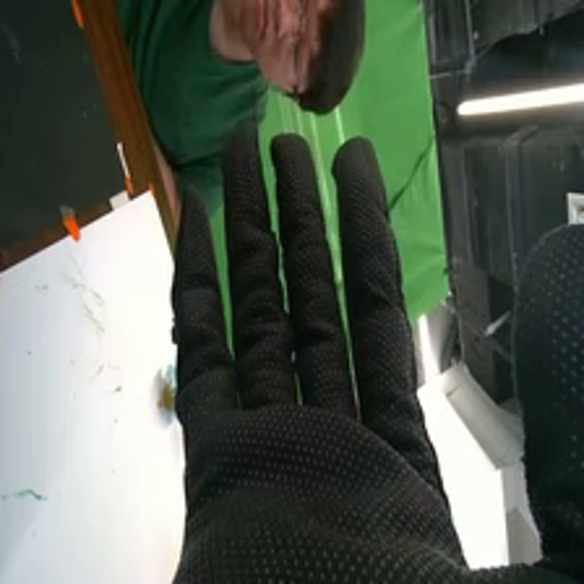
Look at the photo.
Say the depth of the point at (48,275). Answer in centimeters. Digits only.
21
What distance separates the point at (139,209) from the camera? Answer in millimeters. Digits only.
360
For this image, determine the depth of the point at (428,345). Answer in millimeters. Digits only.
3319
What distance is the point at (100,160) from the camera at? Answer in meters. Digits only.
0.30
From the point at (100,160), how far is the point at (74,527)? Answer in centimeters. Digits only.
20
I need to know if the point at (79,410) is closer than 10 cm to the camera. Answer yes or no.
No.
